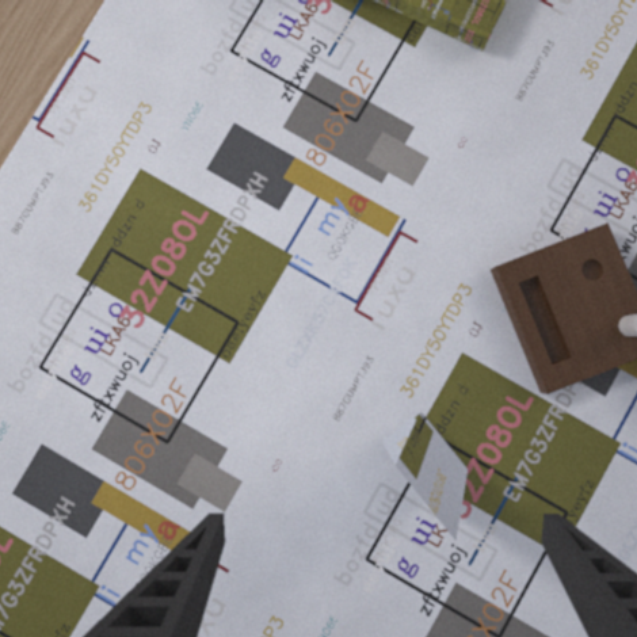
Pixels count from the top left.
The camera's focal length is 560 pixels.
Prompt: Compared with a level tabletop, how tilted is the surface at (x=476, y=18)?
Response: around 0 degrees

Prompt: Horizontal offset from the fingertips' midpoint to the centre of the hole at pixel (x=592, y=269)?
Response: around 16.5 cm

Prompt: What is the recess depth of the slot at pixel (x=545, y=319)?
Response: around 0.7 cm

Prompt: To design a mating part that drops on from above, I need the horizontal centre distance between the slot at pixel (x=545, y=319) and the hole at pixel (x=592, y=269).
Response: around 4.0 cm

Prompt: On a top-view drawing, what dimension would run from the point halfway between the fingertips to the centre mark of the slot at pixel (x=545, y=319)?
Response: around 12.6 cm

